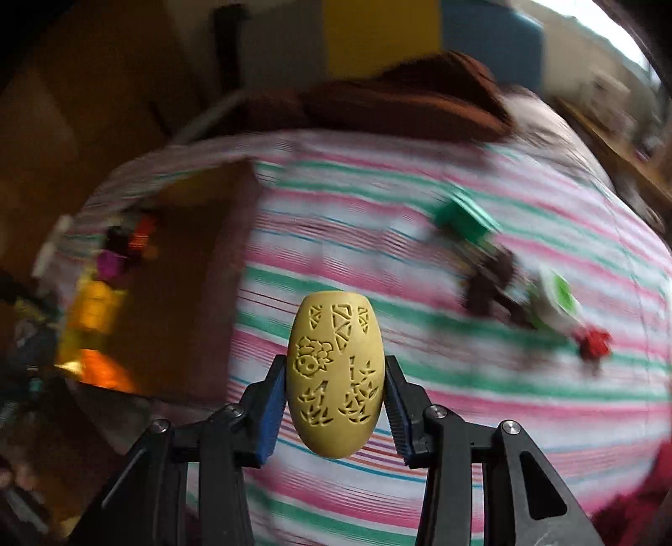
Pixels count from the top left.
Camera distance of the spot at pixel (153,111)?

78 cm.

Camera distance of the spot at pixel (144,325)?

24 cm.

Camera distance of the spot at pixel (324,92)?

38 cm.

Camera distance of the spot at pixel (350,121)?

35 cm.

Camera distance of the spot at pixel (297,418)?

10 cm.

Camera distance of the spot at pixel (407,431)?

7 cm.

